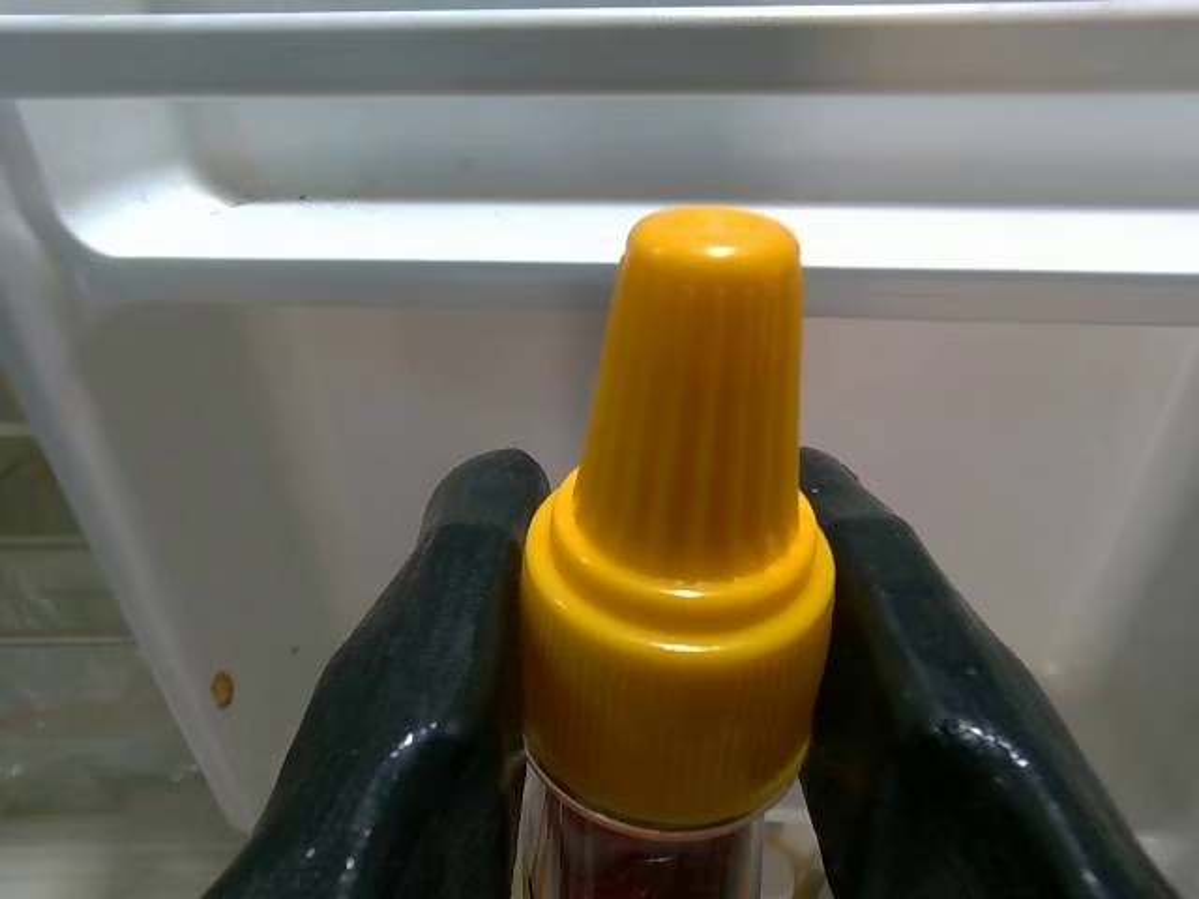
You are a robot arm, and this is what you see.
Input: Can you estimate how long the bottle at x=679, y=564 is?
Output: 5cm
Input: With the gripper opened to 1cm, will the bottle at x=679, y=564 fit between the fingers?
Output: No
